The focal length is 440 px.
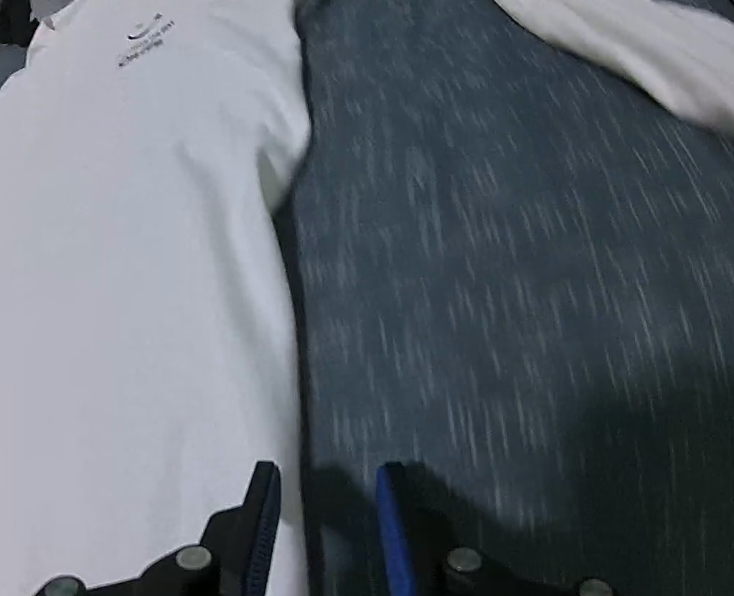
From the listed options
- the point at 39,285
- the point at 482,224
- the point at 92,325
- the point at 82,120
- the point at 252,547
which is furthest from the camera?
the point at 82,120

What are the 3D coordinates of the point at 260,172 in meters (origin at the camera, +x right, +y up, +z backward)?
(-0.048, 0.060, -0.196)

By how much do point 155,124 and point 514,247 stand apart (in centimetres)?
23.7

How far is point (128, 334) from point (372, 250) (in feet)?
0.422

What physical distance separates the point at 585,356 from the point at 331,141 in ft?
0.468

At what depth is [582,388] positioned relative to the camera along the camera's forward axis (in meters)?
0.126

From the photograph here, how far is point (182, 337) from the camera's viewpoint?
181 millimetres

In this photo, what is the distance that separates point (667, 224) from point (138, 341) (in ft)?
0.767

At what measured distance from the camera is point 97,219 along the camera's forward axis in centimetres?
24.2

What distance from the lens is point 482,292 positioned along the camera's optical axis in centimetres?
14.9

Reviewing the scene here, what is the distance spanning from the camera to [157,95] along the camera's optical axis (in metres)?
0.265

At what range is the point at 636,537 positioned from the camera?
0.102m

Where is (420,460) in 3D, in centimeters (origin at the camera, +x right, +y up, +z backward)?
(1.8, -5.2, -13.5)

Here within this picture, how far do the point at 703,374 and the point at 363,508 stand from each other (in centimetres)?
12.5

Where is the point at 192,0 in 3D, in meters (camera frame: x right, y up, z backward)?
(-0.142, 0.270, -0.301)

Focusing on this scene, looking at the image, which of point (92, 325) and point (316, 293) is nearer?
point (316, 293)

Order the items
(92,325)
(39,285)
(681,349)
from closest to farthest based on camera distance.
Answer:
1. (681,349)
2. (92,325)
3. (39,285)

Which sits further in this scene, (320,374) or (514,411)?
(320,374)

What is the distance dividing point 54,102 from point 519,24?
41.4 cm

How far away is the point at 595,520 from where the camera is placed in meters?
0.109

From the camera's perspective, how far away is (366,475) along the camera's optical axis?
0.137 meters

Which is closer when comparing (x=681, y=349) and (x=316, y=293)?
(x=681, y=349)

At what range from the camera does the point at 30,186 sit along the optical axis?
29.4 centimetres
